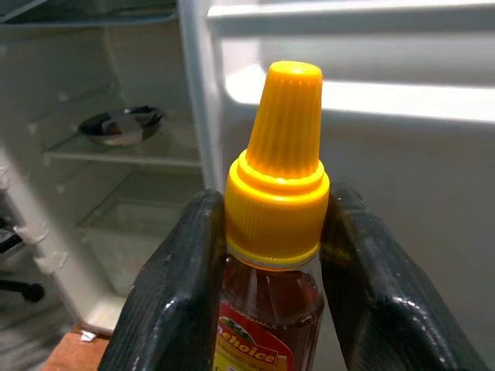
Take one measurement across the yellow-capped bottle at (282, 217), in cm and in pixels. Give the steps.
Actual size ≈ 2.5 cm
Endpoints: (226, 214), (323, 220)
Size in pixels = sqrt((323 - 226)^2 + (220 - 214)^2) = 97 px
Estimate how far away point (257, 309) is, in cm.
8.7
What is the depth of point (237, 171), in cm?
8.0
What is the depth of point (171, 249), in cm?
6.6
